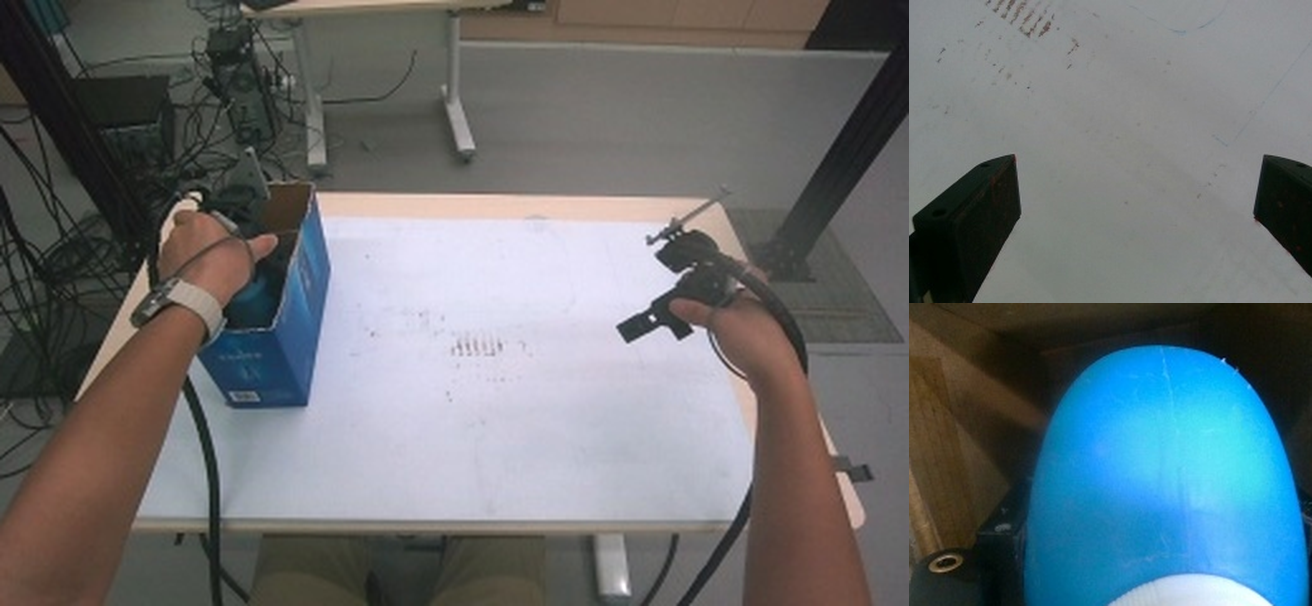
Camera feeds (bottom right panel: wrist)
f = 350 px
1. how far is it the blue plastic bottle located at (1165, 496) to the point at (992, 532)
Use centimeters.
3.5 centimeters
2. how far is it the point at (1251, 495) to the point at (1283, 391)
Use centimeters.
6.6 centimeters
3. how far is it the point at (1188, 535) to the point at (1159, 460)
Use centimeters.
1.4 centimeters
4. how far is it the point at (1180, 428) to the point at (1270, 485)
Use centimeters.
2.1 centimeters
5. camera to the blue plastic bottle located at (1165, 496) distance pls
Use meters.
0.063 meters
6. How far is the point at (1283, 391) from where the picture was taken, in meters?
0.116 meters
